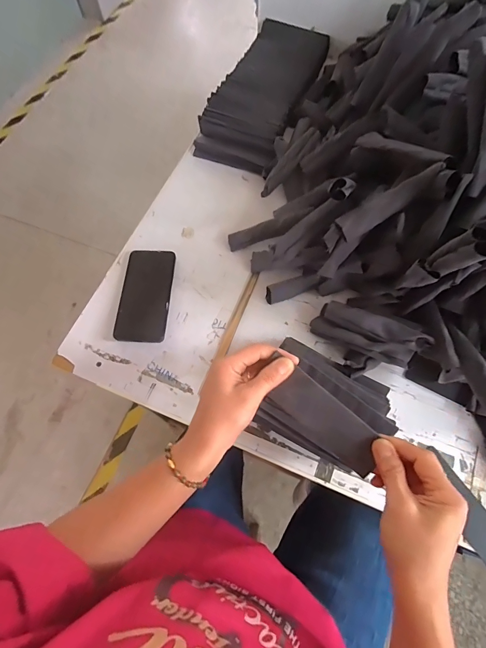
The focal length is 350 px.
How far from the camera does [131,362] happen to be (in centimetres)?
54.0

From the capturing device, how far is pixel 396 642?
1.001 ft

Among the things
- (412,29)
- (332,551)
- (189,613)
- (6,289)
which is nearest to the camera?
(189,613)

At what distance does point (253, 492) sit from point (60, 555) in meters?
0.966

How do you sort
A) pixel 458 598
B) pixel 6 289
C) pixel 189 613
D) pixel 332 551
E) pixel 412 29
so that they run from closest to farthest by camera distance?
pixel 189 613
pixel 332 551
pixel 412 29
pixel 458 598
pixel 6 289

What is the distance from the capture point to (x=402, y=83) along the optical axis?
561 millimetres

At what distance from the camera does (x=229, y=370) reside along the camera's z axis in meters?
0.357

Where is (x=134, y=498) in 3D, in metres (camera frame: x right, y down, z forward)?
(-0.103, 0.166, 0.335)

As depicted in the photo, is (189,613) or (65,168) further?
(65,168)

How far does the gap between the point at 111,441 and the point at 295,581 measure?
981 millimetres

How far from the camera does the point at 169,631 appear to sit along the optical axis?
0.240m

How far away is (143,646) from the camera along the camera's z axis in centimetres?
22.5

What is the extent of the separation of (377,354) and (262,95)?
23.04 inches

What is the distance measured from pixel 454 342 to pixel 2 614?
52.6 cm

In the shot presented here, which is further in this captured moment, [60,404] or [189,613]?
[60,404]

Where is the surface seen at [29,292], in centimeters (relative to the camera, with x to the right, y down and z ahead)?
(-108.1, -16.2, 178.6)

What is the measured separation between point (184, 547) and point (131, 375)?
24.6 cm

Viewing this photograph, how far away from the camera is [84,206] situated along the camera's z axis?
1.928 metres

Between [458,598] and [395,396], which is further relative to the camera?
[458,598]

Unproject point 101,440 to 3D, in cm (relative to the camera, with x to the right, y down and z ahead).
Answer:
(-49.4, 40.6, 122.9)

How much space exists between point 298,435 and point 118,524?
0.761 feet

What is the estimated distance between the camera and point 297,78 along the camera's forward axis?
2.417 feet

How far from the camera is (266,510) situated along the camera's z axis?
1.153 m
